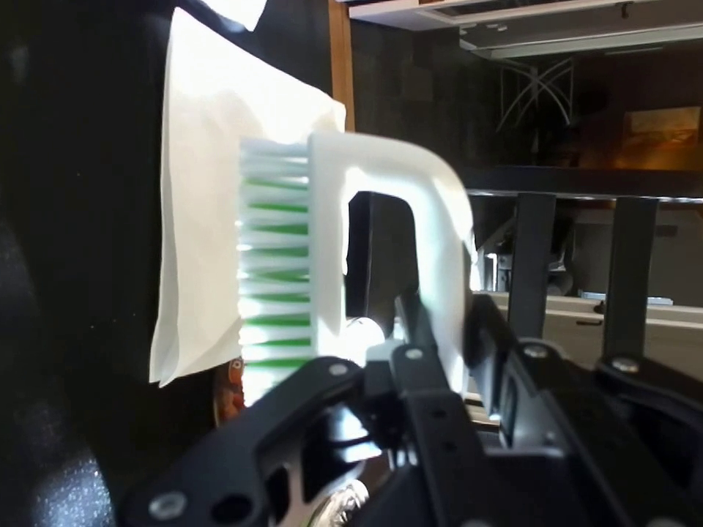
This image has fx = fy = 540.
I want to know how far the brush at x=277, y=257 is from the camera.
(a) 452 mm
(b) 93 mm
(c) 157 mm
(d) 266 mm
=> c
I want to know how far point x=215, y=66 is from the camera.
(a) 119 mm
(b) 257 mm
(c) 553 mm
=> b
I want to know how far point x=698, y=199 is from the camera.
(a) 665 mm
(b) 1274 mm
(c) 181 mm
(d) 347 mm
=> a
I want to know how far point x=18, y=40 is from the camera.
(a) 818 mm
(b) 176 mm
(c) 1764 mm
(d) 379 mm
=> b
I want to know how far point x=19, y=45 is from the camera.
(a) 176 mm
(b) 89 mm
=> a
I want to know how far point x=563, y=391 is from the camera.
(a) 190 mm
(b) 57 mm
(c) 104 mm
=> c
